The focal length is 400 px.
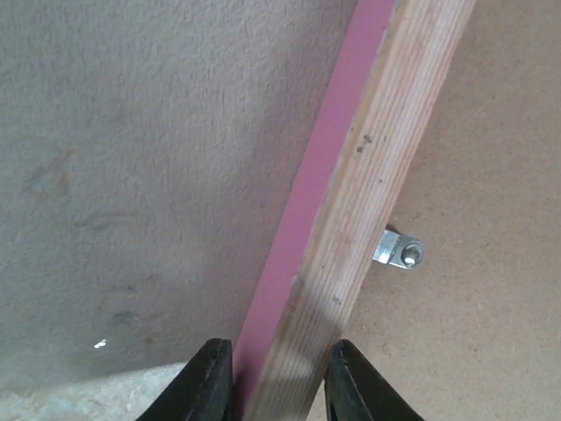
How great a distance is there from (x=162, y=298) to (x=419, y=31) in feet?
0.255

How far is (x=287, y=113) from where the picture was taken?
89mm

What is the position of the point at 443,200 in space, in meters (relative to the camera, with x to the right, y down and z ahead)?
(0.039, -0.002, 0.095)

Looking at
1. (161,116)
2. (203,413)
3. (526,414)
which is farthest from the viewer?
(526,414)

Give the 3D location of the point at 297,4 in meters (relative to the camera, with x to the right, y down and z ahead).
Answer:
(0.004, -0.043, 0.084)

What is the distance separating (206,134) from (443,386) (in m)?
0.095

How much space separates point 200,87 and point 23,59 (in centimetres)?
3.3

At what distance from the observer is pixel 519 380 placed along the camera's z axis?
12.0 centimetres

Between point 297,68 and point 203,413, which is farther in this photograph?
point 297,68

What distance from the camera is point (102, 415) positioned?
9.6cm

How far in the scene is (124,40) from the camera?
7.7cm

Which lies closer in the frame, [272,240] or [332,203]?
[332,203]

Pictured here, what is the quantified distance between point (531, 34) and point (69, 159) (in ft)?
0.343

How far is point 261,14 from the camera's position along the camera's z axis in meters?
0.083

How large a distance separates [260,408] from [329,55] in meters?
0.077

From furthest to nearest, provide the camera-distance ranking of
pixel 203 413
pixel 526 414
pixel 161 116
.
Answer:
pixel 526 414
pixel 161 116
pixel 203 413

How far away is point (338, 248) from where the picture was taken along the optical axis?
7.7 cm

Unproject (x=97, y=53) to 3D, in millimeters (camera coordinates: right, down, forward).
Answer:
(-36, -31, 77)

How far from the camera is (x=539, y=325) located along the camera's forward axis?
0.117m

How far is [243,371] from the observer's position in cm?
8.5

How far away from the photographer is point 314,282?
7.7cm

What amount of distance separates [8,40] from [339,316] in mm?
82
